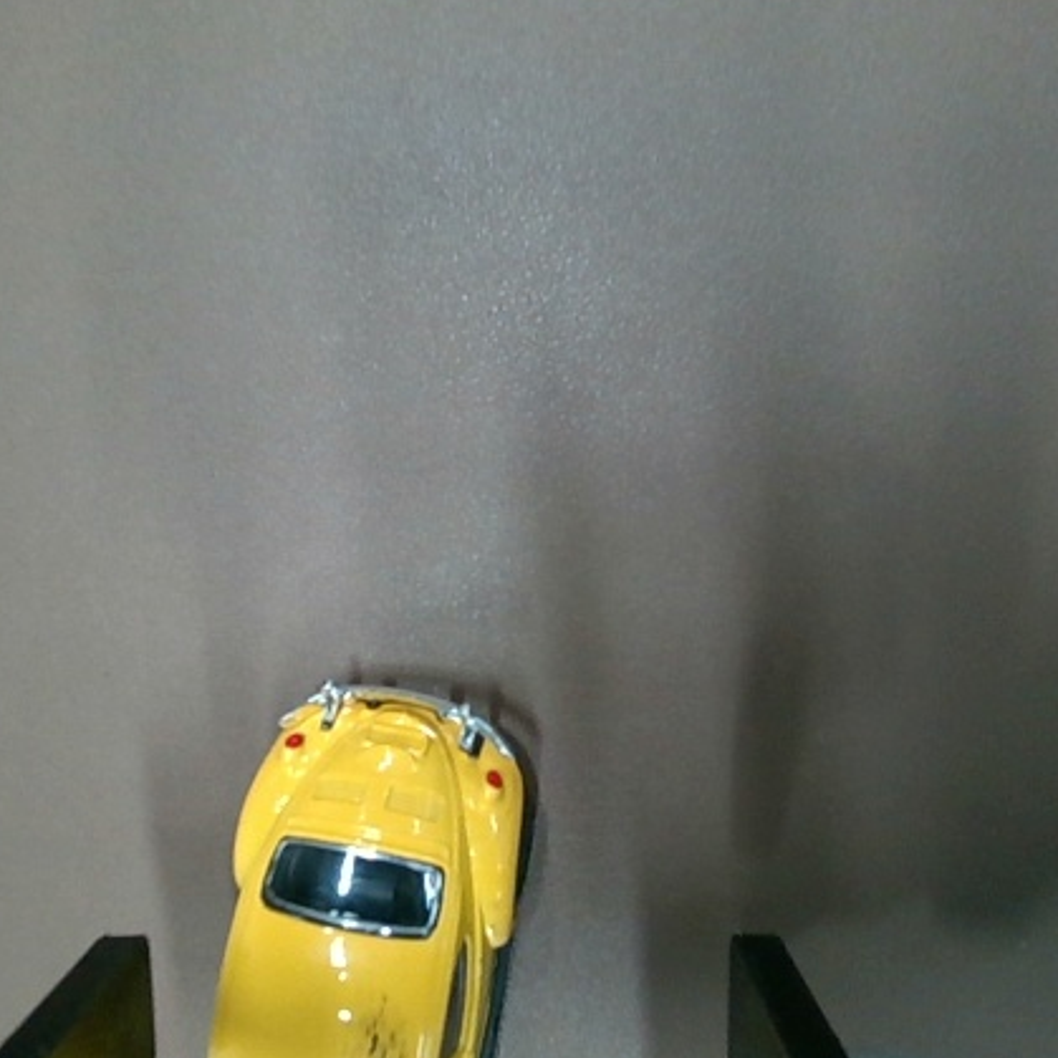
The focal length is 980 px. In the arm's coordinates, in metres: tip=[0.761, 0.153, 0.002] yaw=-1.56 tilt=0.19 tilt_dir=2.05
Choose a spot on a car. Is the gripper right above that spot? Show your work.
Car: at (369, 943)
Where the gripper would land: (443, 954)
Error right in the image: about -0.003 m
Error up in the image: about 0.018 m
Image right, in the arm's axes = (cos(yaw), sin(yaw)) = (cos(-1.56), sin(-1.56)) = (0.011, -1.000)
Image up, in the arm's axes = (-sin(yaw), cos(yaw)) = (1.000, 0.011)
Move = error right * image right + error up * image up = -0.003 * (0.011, -1.000) + 0.018 * (1.000, 0.011) = (0.018, 0.003) m
Target = tip + move = (0.761, 0.153) + (0.018, 0.003) = (0.779, 0.156) m
Length of the move = sqrt(0.018^2 + 0.003^2) = 0.018 m
Lined up (within 0.02 m)? 0.018 < 0.02, so yes
